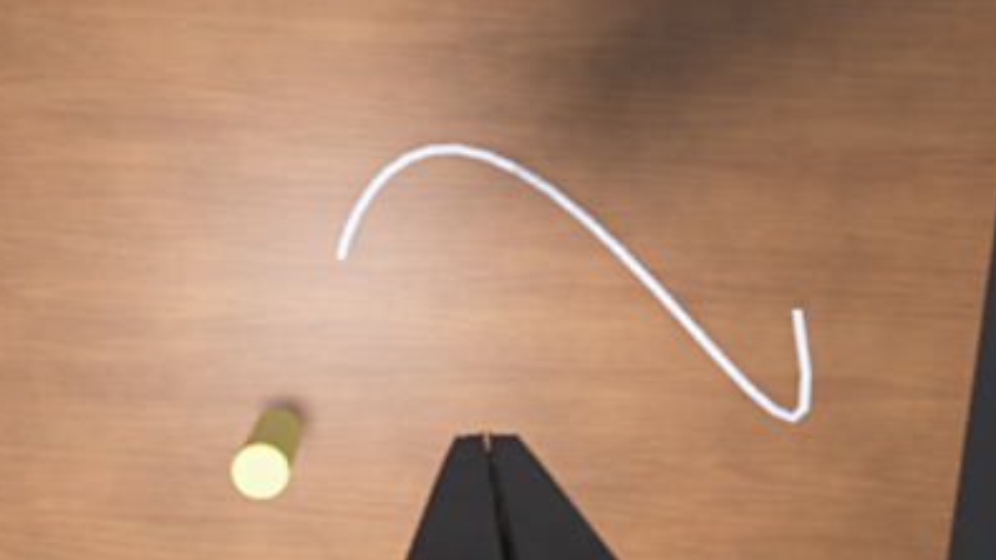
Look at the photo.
0.08 m forward along the gripper axis — would that still leave it short of the cylinder located at (268,452)?
(1) No
(2) Yes
(2)
0.3 m forward along the gripper axis — would that still leave it short of the spot at pixel (934,503)?
(1) No
(2) Yes
(1)
Using the camera on my hand, how far up or down is the spot at pixel (934,503) from where I point?
(1) up by 0.11 m
(2) down by 0.11 m
(2)
Work out how far left or right the cylinder located at (268,452) is from the claw.
(1) left by 0.08 m
(2) right by 0.08 m
(1)
I need to center on the spot at pixel (934,503). Shift left or right?
(1) right
(2) left
(1)
